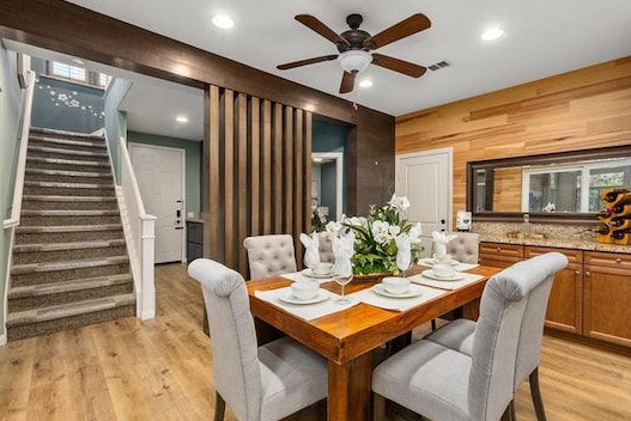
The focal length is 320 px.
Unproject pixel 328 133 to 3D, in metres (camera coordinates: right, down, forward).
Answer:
(0.23, -1.24, 5.09)

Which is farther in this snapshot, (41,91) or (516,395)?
(41,91)

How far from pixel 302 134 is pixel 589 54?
290 cm

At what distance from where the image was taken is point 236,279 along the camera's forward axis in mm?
1227

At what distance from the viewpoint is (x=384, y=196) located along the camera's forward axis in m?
4.78

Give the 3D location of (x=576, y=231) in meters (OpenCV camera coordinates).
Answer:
(2.73, 0.22, 3.18)

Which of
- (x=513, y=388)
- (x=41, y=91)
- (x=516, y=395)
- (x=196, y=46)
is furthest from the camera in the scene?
(x=41, y=91)

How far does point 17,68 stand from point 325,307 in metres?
5.54

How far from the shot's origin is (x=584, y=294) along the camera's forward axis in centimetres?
271

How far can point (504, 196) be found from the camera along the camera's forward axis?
12.3 feet

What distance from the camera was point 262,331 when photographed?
6.75 ft

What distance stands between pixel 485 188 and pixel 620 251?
1.57m

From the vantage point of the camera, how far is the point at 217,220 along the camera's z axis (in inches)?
122

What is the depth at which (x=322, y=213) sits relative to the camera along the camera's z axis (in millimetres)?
6235

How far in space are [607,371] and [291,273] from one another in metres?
2.55

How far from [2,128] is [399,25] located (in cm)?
369

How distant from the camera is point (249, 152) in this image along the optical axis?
11.1 ft

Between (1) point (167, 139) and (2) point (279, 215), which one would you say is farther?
(1) point (167, 139)

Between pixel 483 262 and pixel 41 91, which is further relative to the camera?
pixel 41 91

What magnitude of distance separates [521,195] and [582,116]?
38.8 inches

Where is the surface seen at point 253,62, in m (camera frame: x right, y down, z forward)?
(-0.61, -1.47, 3.19)

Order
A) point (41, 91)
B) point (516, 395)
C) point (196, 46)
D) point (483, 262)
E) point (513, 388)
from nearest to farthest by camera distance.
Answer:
point (513, 388) < point (516, 395) < point (196, 46) < point (483, 262) < point (41, 91)

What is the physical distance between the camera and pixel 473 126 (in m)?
3.97
